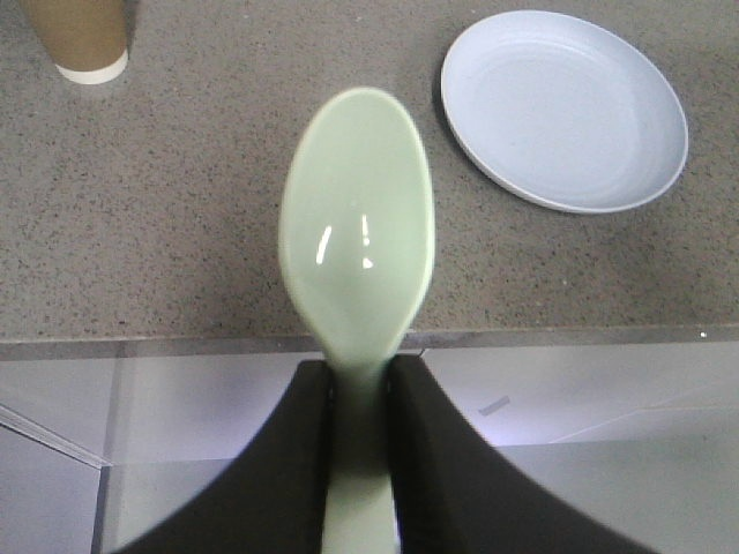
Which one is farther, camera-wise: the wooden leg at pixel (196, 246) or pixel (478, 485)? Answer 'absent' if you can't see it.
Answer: absent
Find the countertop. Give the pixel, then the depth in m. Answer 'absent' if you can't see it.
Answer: (173, 208), 0.430 metres
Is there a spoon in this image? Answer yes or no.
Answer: yes
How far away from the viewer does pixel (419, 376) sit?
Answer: roughly 0.105 metres
